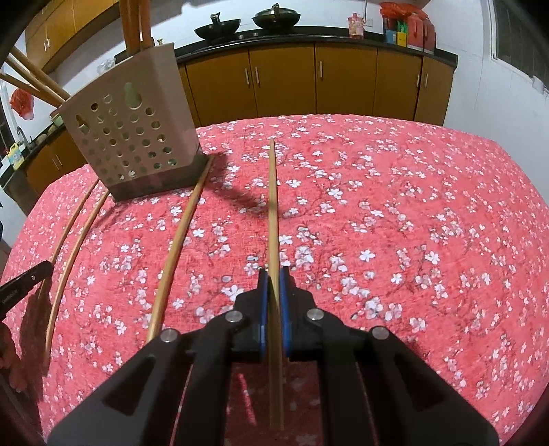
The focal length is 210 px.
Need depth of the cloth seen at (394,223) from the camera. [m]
0.148 meters
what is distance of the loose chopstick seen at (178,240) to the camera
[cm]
15.5 centimeters
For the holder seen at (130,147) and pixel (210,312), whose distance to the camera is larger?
the holder seen at (130,147)
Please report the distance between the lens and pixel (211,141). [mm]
262 millimeters
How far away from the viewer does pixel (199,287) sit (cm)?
13.0 centimeters
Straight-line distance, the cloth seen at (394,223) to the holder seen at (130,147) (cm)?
24.4 centimeters
